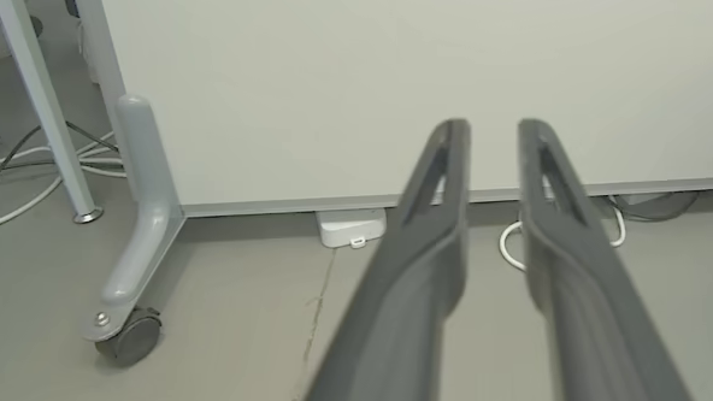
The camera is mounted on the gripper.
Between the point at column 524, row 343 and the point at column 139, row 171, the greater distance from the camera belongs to the point at column 139, row 171.
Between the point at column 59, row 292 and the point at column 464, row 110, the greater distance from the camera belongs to the point at column 59, row 292.
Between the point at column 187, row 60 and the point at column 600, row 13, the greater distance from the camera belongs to the point at column 187, row 60.
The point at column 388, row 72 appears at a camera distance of 72.2 cm.
